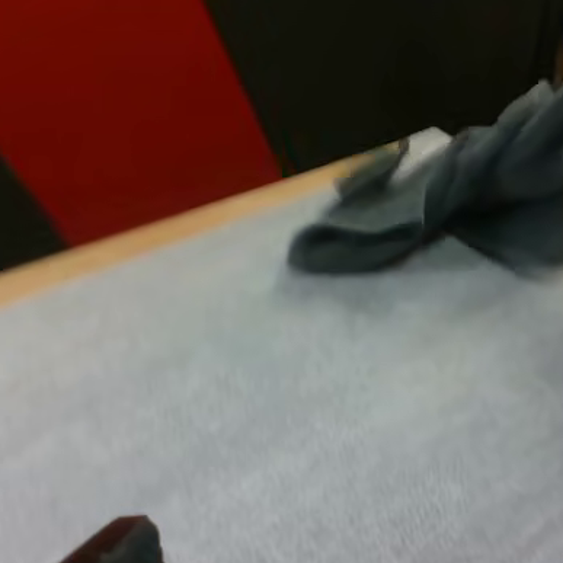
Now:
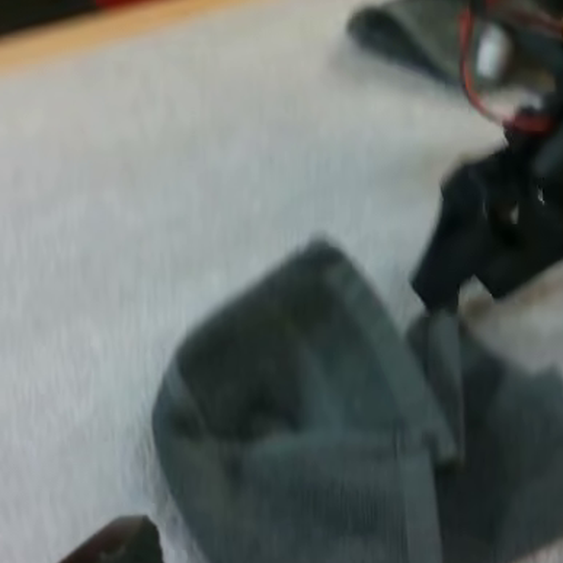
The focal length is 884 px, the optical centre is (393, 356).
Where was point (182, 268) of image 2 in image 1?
[145, 488]
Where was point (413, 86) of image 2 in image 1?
[355, 298]
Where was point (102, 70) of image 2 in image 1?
[68, 305]
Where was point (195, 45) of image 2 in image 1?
[154, 276]
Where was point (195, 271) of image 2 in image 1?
[158, 490]
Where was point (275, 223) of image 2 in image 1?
[232, 437]
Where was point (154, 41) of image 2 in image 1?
[116, 275]
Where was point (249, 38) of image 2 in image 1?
[203, 266]
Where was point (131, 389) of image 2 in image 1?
out of view
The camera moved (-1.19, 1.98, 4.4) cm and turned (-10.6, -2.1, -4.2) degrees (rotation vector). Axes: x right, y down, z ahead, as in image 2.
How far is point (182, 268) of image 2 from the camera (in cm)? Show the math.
In image 1: (145, 488)
Lens distortion: small
Without the rotation = (145, 488) rotated by (10.6, 2.1, 4.2) degrees = (179, 306)
Shift in y = 306 - 268 = 38 px
Pixels from centre = 306 - 356 = -50 px
Depth = (focal length · move down - pixels from centre · move ahead) / shift = (884 · 1.98 - (-50) · 4.4) / 38 = (1750.32 - (-220)) / 38 = 1970.32 / 38 = 51.9 cm
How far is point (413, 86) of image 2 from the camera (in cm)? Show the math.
In image 1: (355, 298)
Lens distortion: small
Without the rotation = (355, 298) rotated by (10.6, 2.1, 4.2) degrees = (397, 128)
Shift in y = 128 - 86 = 42 px
Pixels from centre = 128 - 356 = -228 px
Depth = (focal length · move down - pixels from centre · move ahead) / shift = (884 · 1.98 - (-228) · 4.4) / 42 = (1750.32 - (-1003.2)) / 42 = 2753.52 / 42 = 65.6 cm
